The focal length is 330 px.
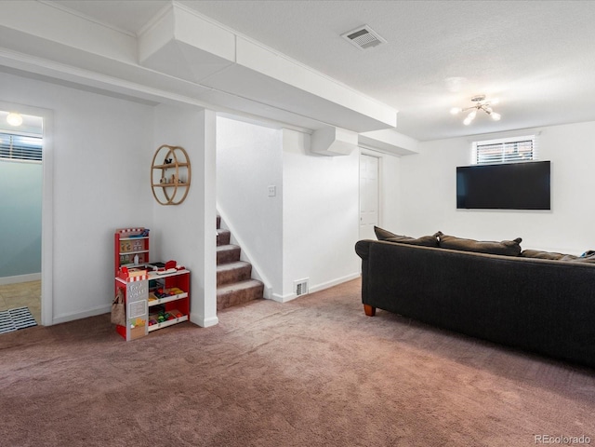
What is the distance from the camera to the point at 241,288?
390 cm

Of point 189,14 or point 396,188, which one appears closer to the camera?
point 189,14

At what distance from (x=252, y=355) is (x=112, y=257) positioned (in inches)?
79.9

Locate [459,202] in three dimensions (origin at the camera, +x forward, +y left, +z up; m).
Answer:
(5.74, -2.80, 0.36)

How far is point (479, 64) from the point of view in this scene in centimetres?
276

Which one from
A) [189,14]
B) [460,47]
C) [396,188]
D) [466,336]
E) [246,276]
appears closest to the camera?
[189,14]

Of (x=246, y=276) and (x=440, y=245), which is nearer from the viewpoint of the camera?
(x=440, y=245)

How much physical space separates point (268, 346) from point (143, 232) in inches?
75.7

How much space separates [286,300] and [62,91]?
10.3ft

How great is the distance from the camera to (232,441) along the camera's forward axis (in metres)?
1.66

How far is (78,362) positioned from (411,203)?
18.6ft

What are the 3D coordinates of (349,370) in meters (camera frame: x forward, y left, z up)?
(2.37, -0.37, -1.04)

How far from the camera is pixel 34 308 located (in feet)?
11.8

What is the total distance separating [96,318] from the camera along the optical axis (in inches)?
132

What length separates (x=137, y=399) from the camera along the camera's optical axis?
201 centimetres

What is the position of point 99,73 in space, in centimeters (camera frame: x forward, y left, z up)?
(239, 143, 108)

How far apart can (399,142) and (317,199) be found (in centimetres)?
209

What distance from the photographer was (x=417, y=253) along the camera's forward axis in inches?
120

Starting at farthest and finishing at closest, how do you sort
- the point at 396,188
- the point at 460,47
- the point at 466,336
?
the point at 396,188 → the point at 466,336 → the point at 460,47

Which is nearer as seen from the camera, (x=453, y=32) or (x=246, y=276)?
(x=453, y=32)

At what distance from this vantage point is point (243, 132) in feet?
14.5

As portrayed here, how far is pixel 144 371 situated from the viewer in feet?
7.66

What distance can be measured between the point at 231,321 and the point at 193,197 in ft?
4.19
